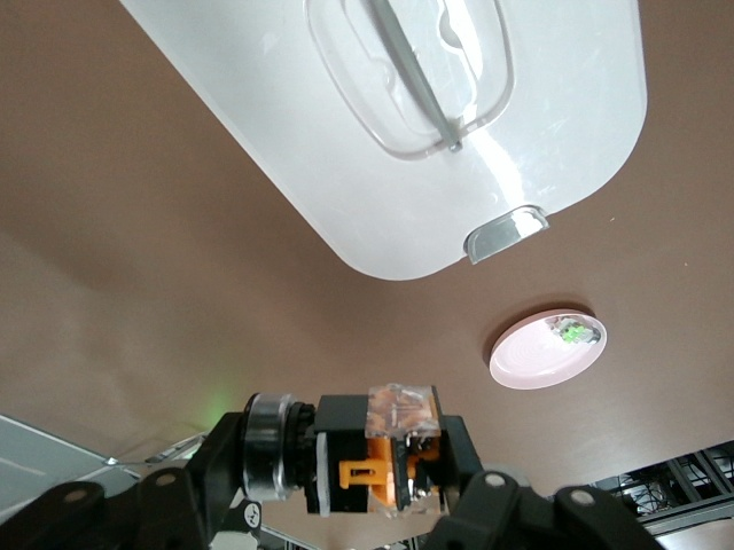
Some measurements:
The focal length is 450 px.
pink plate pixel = column 546, row 351
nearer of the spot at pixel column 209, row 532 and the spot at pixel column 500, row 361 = the spot at pixel column 209, row 532
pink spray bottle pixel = not in view
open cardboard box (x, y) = can't see any open cardboard box
